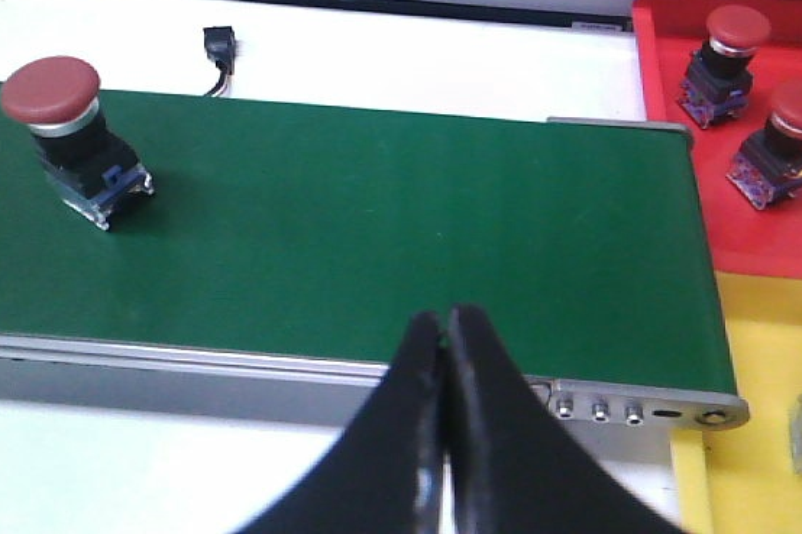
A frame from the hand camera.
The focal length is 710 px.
If the gripper pulled the red button cap at column 49, row 91 sideways toward itself, which way would the red button cap at column 49, row 91 slide, right or left, from the camera's view? Answer: right
After mirroring the image left-to-right, is the red button cap at column 49, row 91 on the right or left side? Answer: right
